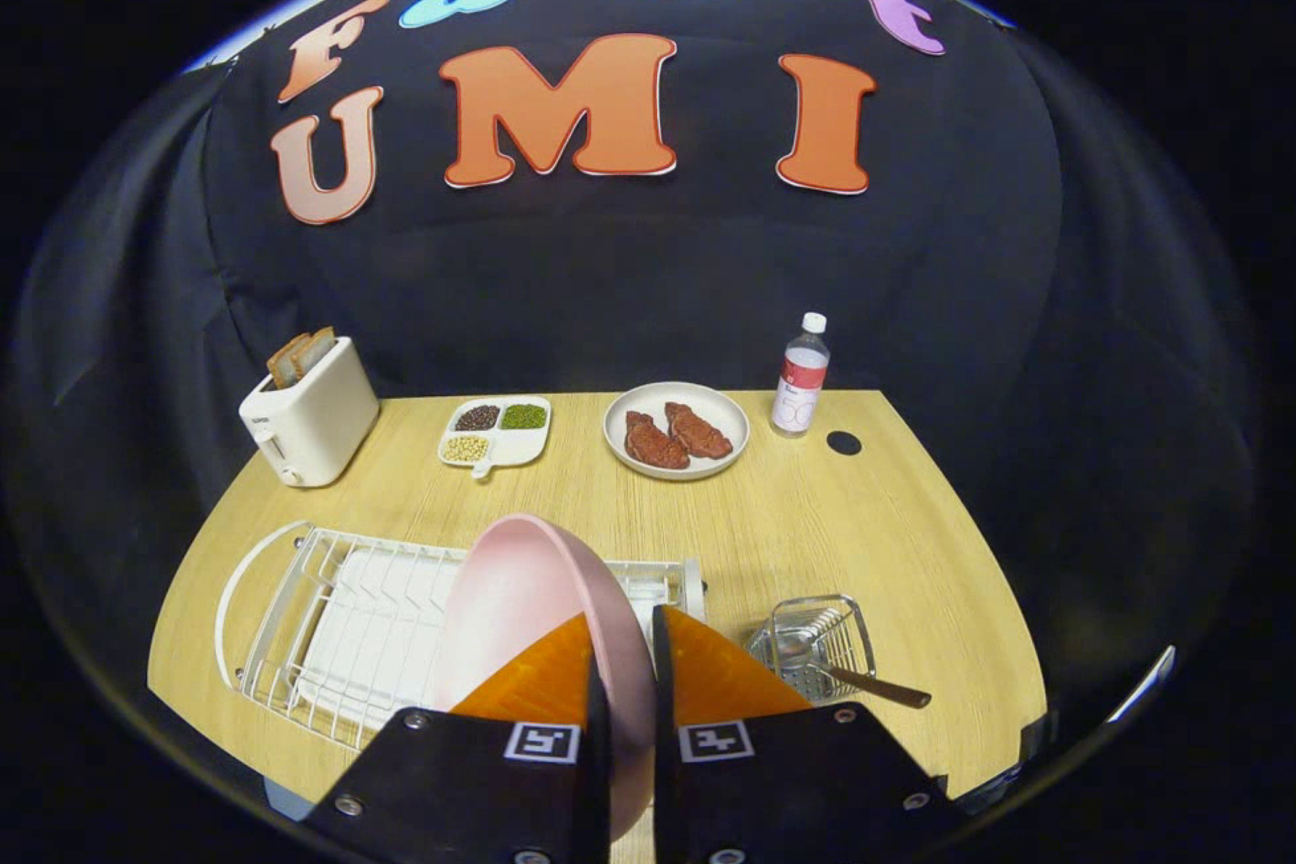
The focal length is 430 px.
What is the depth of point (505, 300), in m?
0.67
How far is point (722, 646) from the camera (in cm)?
10.9
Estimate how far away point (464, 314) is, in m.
0.69
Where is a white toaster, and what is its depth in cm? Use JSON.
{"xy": [310, 423], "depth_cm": 45.5}
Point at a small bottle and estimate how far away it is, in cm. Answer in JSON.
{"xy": [801, 374], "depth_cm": 51.5}
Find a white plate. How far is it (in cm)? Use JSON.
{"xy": [679, 467], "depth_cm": 52.0}
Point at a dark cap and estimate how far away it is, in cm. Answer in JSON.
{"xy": [844, 443], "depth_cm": 56.1}
